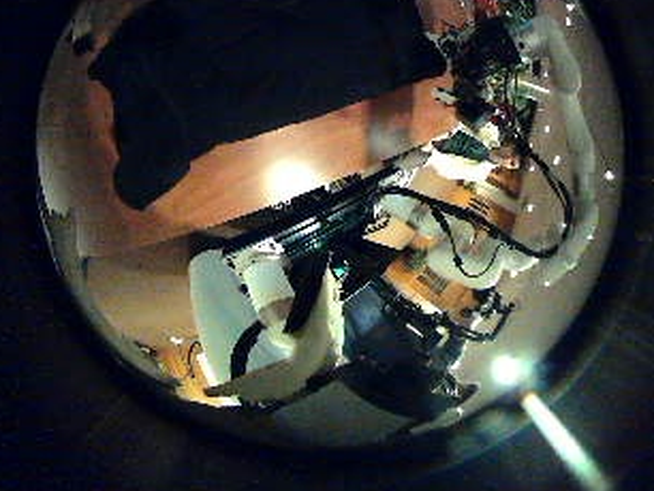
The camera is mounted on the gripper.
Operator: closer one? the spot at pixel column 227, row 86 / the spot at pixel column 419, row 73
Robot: The spot at pixel column 227, row 86
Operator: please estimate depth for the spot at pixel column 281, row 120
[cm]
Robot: Around 14.3 cm
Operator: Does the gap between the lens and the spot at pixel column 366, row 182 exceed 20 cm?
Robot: Yes
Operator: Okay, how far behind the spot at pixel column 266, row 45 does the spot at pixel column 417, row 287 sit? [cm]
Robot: Around 452.4 cm
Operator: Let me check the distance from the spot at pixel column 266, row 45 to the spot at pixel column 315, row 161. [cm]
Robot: Around 17.7 cm
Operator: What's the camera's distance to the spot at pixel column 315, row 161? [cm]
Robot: Around 22.8 cm
